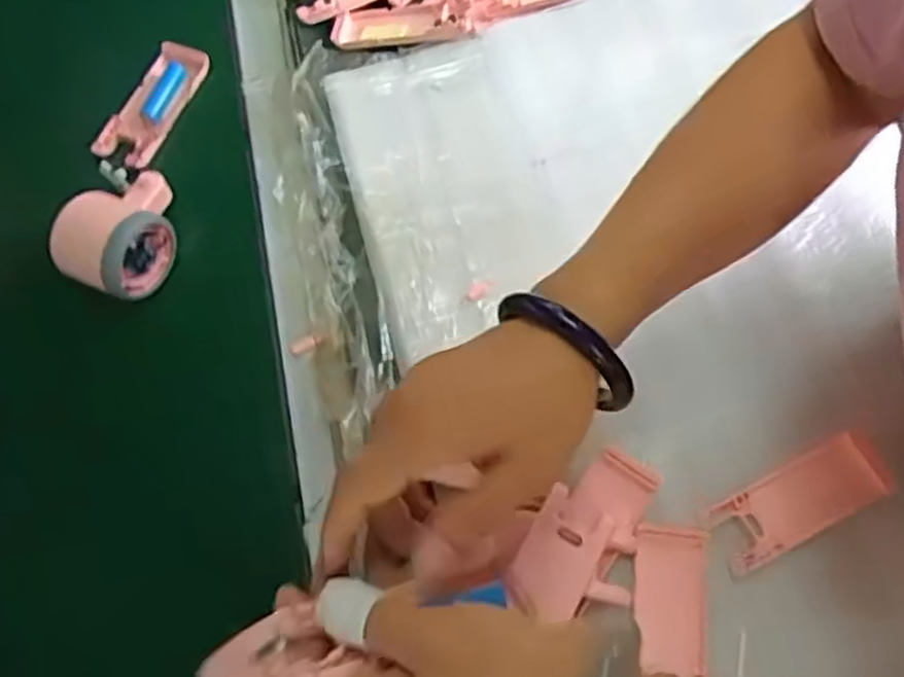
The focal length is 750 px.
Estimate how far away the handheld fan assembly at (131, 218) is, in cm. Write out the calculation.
Edges: (191, 48), (95, 289)
Physical span ≈ 17.8 cm
Span in the image = √((191 − 95)² + (289 − 48)²) = 259 px
Distance = focal length × physical span / span in the image = 750 × 17.8 / 259 = 51.5 cm
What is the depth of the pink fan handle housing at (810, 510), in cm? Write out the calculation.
Edges: (731, 560), (888, 470)
Physical span ≈ 10.2 cm
Span in the image = √((888 − 731)² + (560 − 470)²) = 181 px
Distance = focal length × physical span / span in the image = 750 × 10.2 / 181 = 42.3 cm
